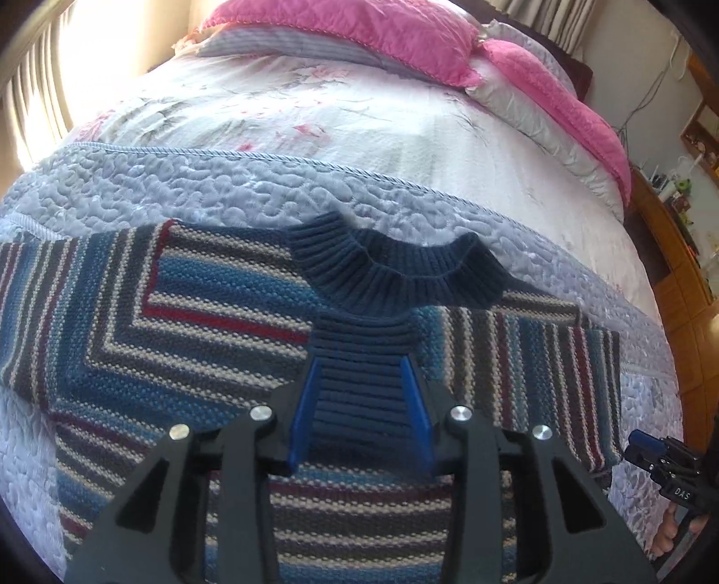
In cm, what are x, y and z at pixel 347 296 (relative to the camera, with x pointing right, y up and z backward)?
(-0.9, -0.4, -20.6)

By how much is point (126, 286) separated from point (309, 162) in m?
0.213

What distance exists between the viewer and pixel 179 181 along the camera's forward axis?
23.3 cm

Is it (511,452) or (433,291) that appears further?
(433,291)

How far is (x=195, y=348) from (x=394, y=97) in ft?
1.548

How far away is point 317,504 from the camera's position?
0.409 ft

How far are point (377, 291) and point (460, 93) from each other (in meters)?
0.581

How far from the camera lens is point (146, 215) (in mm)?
214

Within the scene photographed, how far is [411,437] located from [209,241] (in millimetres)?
207

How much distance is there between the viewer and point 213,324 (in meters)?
0.173

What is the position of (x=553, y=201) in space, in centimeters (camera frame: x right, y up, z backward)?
(36.8, 17.4, -41.3)

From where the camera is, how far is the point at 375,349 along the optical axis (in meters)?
0.184

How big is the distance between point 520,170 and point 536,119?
0.279m

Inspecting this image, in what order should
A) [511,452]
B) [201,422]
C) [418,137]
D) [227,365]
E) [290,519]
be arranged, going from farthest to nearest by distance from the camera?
[418,137], [227,365], [201,422], [290,519], [511,452]

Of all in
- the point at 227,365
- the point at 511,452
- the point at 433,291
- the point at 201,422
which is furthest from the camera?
the point at 433,291

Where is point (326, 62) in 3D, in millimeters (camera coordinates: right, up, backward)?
(-74, 508, -455)

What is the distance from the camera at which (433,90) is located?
1.513 ft

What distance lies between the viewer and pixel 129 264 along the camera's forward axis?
0.568ft

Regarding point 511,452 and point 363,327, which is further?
point 363,327

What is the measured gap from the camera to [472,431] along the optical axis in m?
0.069

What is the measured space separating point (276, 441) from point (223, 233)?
18.4cm

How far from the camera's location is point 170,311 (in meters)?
0.169

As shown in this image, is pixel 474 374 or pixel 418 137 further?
pixel 418 137
